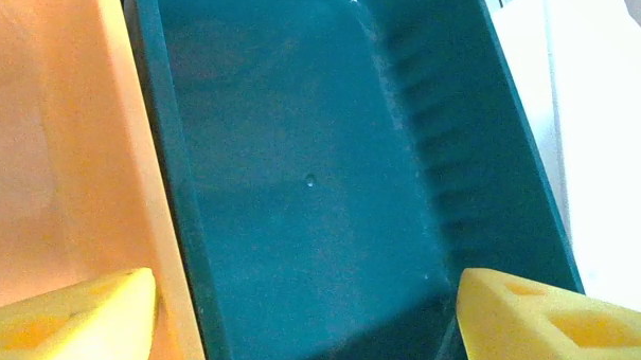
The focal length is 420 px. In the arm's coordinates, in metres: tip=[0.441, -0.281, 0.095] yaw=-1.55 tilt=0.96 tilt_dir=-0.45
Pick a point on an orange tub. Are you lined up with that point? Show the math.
Orange tub: at (37, 91)
Going straight down, the gripper lands at: (190, 289)
Error right in the image ≈ -0.062 m
Error up in the image ≈ 0.065 m
Image right, in the arm's axes = (cos(yaw), sin(yaw)) = (cos(-1.55), sin(-1.55)) = (0.021, -1.000)
Image up, in the arm's axes = (-sin(yaw), cos(yaw)) = (1.000, 0.021)
Move = error right × image right + error up × image up = -0.062 × (0.021, -1.000) + 0.065 × (1.000, 0.021) = (0.064, 0.063) m
Goal = tip + move = (0.441, -0.281) + (0.064, 0.063) = (0.505, -0.218) m
Distance to move = √(0.064² + 0.063²) = 0.090 m
Lined up (within 0.02 m)? 0.090 ≥ 0.02, so no
